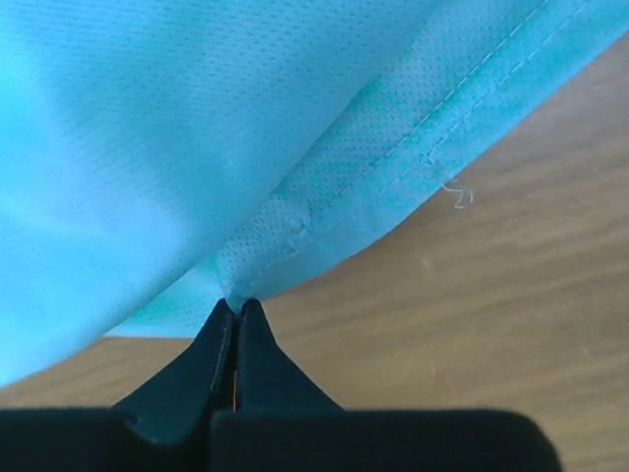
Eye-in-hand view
Input: Does the spot at <575, 462> fall at a range of less than 27 centimeters from the camera?
Output: Yes
Input: Tell me the distance between the spot at <315, 351> and the spot at <315, 83>. [cm] Number only.
Output: 8.9
Input: please estimate depth for the spot at <440, 151>
[cm] Number only.
Output: 13.5
Input: Work out how far the spot at <491, 83> is from the spot at <327, 157>. [cm] Number only.
Output: 4.1
Input: is the spot at <315, 351> more distant from the lens than the spot at <327, 157>
Output: Yes
Input: How far is the spot at <575, 462> away from the spot at <559, 107>, in cm? Number only.
Output: 12.6
Input: How much distance separates the camera from the spot at <315, 83>, in cm? Number only.
Output: 12.1
